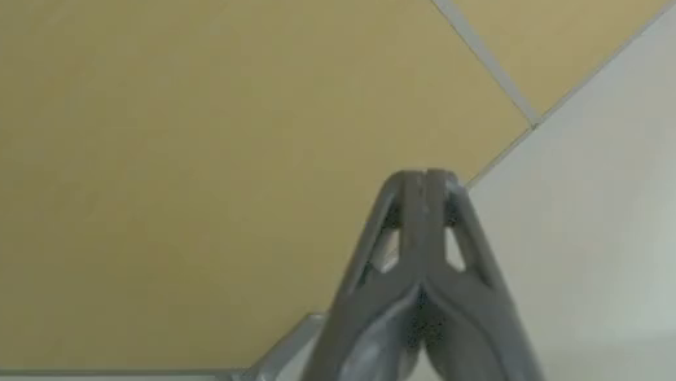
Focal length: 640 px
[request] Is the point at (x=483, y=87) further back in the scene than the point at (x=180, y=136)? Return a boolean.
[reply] true
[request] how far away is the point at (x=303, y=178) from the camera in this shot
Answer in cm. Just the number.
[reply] 82.2
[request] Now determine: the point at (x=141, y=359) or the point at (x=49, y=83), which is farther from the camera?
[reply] point at (x=141, y=359)
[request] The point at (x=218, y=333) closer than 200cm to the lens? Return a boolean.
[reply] true
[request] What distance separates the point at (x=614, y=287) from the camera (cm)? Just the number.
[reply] 98.3
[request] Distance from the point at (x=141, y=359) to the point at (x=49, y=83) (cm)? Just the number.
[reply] 52.3
